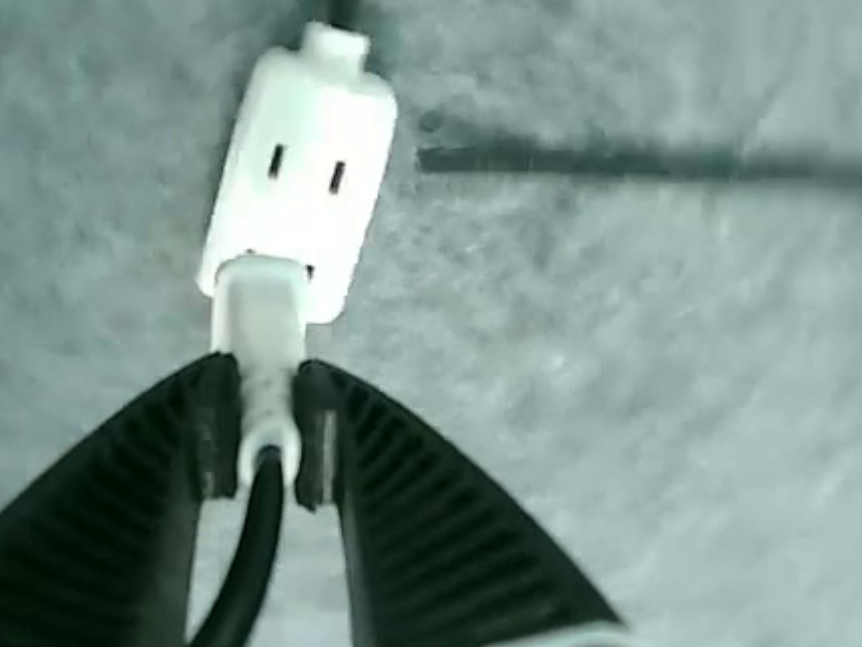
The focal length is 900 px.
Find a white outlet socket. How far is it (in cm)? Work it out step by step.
Pixel: (298, 159)
Opposite edges: (228, 150), (378, 190)
Span in the image = sqrt((378 - 228)^2 + (190 - 150)^2) = 155 px
True span: about 3.0 cm
Depth = focal length * true span / span in the image = 900 * 3.0 / 155 = 17.4 cm
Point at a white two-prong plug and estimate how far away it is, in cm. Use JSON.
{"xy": [264, 312], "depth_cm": 14.5}
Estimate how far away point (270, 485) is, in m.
0.111
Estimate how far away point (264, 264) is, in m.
0.165
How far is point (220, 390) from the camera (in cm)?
11.7
